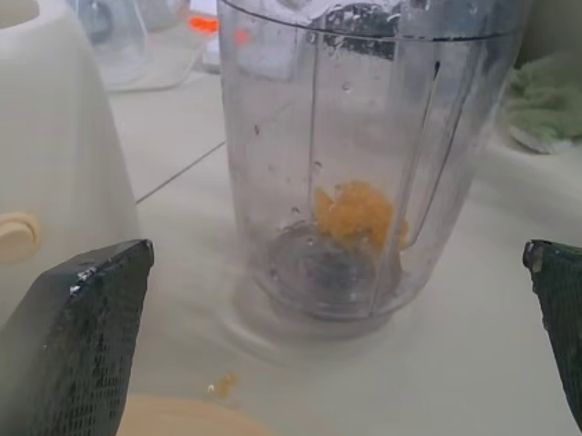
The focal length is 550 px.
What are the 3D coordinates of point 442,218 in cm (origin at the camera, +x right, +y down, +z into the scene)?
(6.8, 0.0, 24.3)

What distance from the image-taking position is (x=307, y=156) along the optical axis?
0.204 meters

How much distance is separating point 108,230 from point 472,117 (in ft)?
0.530

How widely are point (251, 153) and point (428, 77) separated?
77mm

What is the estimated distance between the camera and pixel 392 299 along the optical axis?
268 millimetres

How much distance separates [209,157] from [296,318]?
0.185 m

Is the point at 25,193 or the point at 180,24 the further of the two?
the point at 180,24

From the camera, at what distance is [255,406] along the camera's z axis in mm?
240

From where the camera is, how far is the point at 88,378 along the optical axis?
0.070m

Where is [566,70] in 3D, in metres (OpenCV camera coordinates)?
(0.271, -0.146, 0.528)

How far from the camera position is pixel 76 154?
0.699 feet

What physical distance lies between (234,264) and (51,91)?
155 mm

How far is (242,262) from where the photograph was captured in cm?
32.5

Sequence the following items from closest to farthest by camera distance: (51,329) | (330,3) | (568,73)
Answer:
1. (51,329)
2. (330,3)
3. (568,73)

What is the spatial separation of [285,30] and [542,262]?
119 mm

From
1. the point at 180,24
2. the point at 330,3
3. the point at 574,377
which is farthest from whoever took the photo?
the point at 180,24

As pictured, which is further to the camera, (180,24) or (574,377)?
(180,24)

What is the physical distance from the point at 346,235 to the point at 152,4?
549 millimetres

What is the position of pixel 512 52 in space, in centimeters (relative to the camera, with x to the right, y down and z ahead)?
(8.1, -6.1, 19.6)

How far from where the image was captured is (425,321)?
293 mm

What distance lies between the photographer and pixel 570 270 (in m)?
0.085

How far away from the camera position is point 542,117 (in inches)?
19.18

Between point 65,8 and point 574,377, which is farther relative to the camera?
point 65,8
